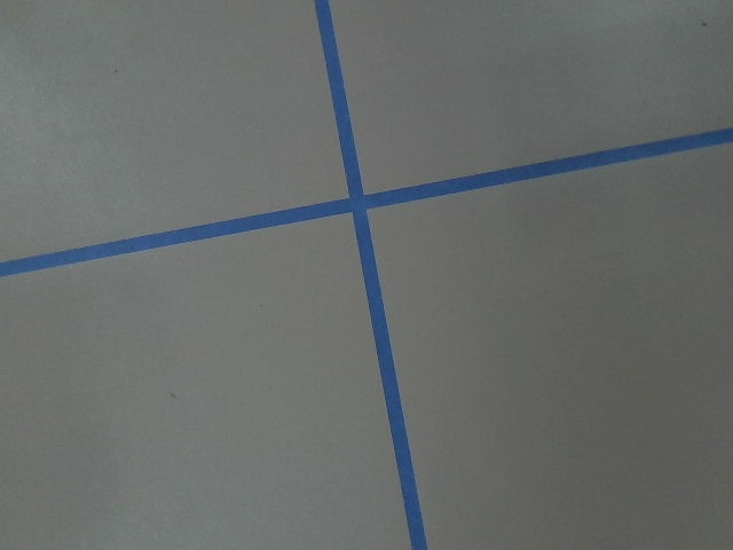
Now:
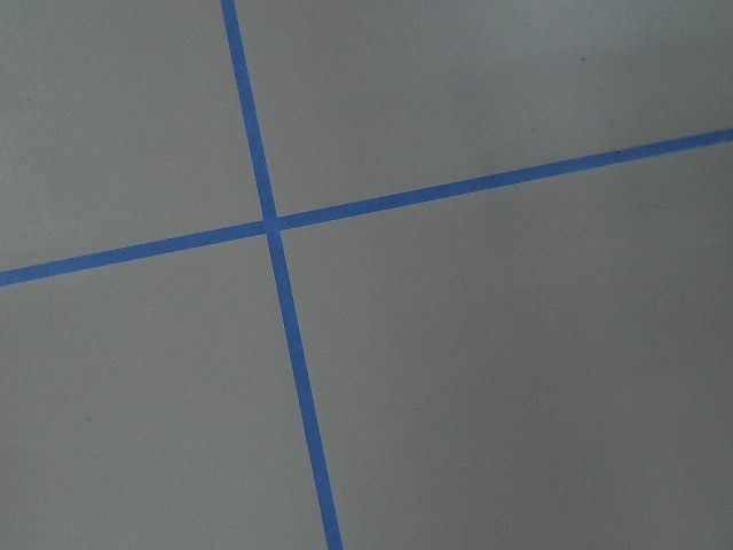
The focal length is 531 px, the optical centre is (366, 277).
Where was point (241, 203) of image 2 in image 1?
[327, 180]
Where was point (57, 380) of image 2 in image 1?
[143, 356]
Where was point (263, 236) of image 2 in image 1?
[349, 214]
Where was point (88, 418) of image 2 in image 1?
[173, 394]
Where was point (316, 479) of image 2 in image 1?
[399, 468]
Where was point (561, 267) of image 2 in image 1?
[672, 254]
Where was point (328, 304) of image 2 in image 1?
[415, 287]
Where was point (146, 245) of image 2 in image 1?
[230, 222]
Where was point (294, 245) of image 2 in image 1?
[381, 224]
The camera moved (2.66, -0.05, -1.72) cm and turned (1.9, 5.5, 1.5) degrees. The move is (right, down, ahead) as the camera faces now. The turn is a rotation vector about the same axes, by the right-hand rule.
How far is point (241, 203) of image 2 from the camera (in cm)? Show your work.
Match in image 1: (327, 180)
Lens distortion: small
With the camera's turn undone = (327, 180) rotated by (-1.9, -5.5, -1.5) degrees = (273, 199)
Disparity in x = 273 - 241 = 32 px
Pixels from centre = 273 - 366 = -93 px
Depth = (focal length * move right - pixels from centre * move ahead) / disparity = (531 * 2.66 - (-93) * (-1.72)) / 32 = (1412.46 - 159.96) / 32 = 1252.5 / 32 = 39.1 cm
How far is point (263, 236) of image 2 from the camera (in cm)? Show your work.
Match in image 1: (349, 214)
Lens distortion: small
With the camera's turn undone = (349, 214) rotated by (-1.9, -5.5, -1.5) degrees = (296, 233)
Disparity in x = 296 - 263 = 33 px
Pixels from centre = 296 - 366 = -70 px
Depth = (focal length * move right - pixels from centre * move ahead) / disparity = (531 * 2.66 - (-70) * (-1.72)) / 33 = (1412.46 - 120.4) / 33 = 1292.06 / 33 = 39.2 cm
